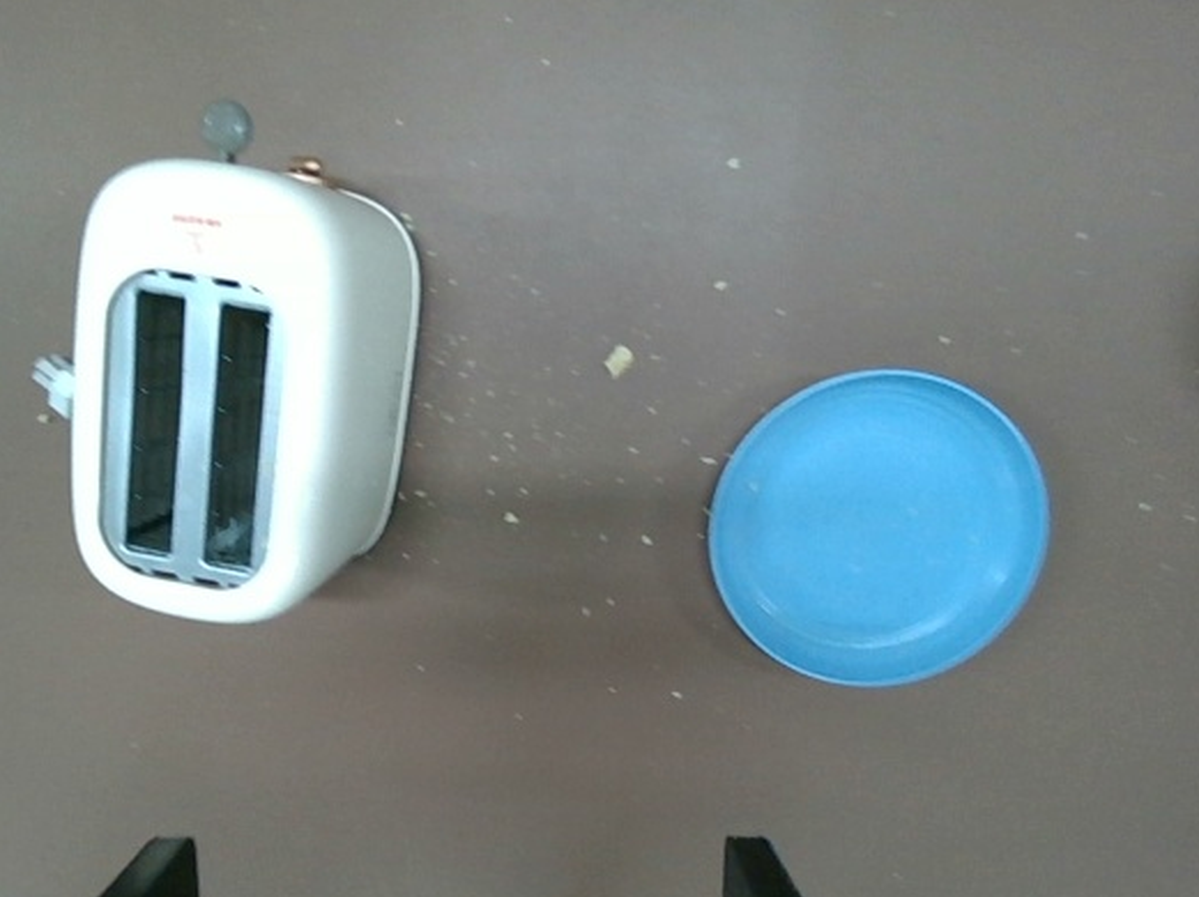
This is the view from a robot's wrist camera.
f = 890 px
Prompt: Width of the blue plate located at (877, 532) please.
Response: 19.8 cm.

